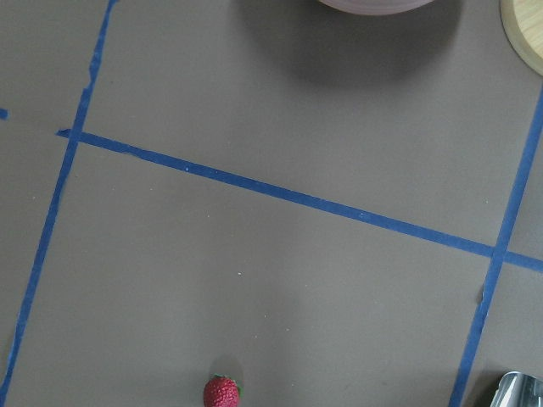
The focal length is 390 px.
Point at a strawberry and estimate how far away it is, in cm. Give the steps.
Pixel: (221, 392)
Edge pixels: (204, 390), (240, 390)
Apparent span = 240 - 204 = 36 px
True span ≈ 3.2 cm
Distance = focal length · true span / apparent span = 390 · 3.2 / 36 = 34.7 cm
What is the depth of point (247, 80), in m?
0.36
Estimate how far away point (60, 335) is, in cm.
36.7
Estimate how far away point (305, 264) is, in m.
0.35
